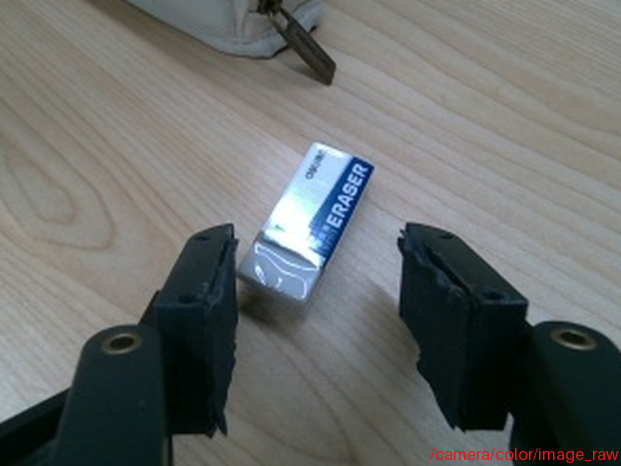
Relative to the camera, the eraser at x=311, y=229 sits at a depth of 9.2 cm.
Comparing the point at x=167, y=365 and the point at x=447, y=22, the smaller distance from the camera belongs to the point at x=167, y=365.
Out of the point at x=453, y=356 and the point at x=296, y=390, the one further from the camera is the point at x=296, y=390.
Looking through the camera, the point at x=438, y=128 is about 14.4 cm away.
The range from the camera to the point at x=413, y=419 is 10.2 cm.
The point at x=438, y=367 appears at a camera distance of 8.0 cm.
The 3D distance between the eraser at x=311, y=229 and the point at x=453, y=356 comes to 3.5 cm.
